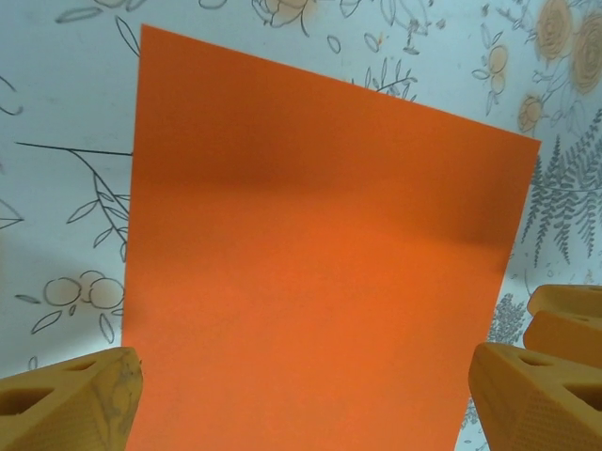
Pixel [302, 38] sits 4.4 in from the camera.
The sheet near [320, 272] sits 5.5 in from the camera.
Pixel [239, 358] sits 5.2 in from the camera.
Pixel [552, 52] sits 7.0 in from the camera.
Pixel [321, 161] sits 5.0 in from the camera.
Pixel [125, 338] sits 4.3 in from the camera.
